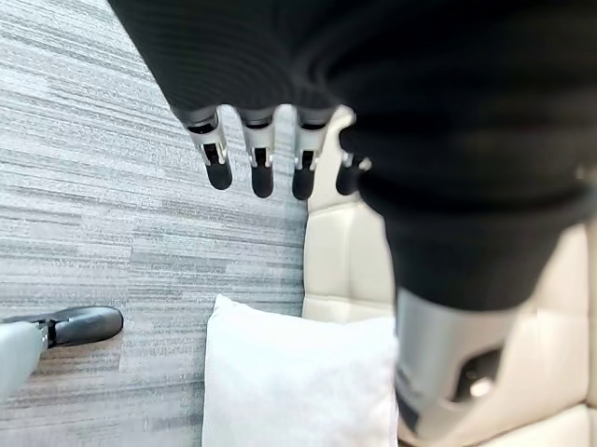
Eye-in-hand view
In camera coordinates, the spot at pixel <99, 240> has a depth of 54.0 centimeters.
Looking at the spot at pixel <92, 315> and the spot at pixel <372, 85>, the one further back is the spot at pixel <92, 315>.
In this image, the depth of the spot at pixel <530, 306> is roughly 57.6 centimeters.
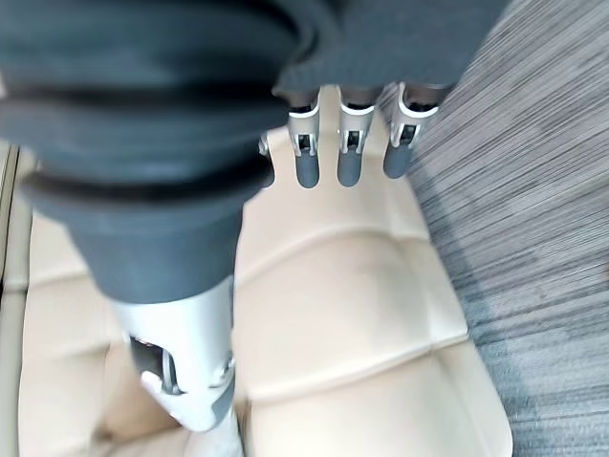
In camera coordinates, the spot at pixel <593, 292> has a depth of 52.0 centimeters.
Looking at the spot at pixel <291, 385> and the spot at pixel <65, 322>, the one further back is the spot at pixel <65, 322>.
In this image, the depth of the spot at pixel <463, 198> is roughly 67.4 centimeters.
